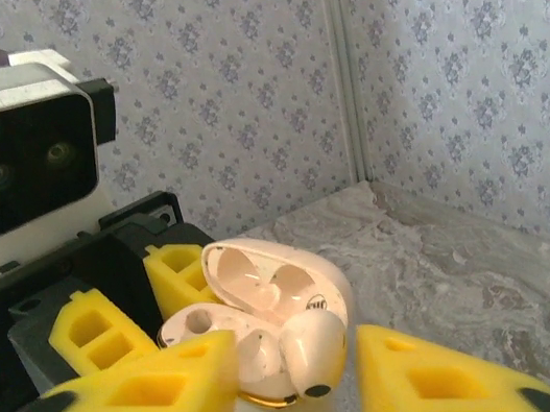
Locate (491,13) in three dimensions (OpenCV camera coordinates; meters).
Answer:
(0.293, -0.262, 0.527)

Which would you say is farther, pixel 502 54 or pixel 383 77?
pixel 383 77

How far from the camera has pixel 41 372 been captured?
11.1cm

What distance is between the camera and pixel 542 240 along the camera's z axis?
1.797 feet

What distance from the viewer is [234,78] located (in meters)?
0.746

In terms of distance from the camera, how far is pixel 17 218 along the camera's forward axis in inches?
5.04

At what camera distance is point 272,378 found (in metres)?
0.093

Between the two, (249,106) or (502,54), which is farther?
(249,106)

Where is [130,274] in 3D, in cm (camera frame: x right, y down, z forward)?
(-5.4, 2.6, 15.7)

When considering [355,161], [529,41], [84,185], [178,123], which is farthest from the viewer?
[355,161]

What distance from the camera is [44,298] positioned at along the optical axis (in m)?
0.131

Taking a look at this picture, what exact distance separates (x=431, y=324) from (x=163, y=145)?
1.702 ft

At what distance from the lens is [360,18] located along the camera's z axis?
29.89 inches

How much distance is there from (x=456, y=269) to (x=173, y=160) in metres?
0.500

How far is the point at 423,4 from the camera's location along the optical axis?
0.621 m

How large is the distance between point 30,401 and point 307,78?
2.478 feet

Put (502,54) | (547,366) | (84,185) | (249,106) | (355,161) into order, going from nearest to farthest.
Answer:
(84,185) < (547,366) < (502,54) < (249,106) < (355,161)

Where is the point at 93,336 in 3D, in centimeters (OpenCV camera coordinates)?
(-5.5, 3.9, 12.6)

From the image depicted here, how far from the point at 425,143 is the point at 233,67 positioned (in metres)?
0.377

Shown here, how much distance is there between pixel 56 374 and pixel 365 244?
57.0 centimetres

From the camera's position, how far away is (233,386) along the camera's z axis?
95mm

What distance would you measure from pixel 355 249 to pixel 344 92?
37.2 cm

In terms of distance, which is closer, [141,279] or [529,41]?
[141,279]
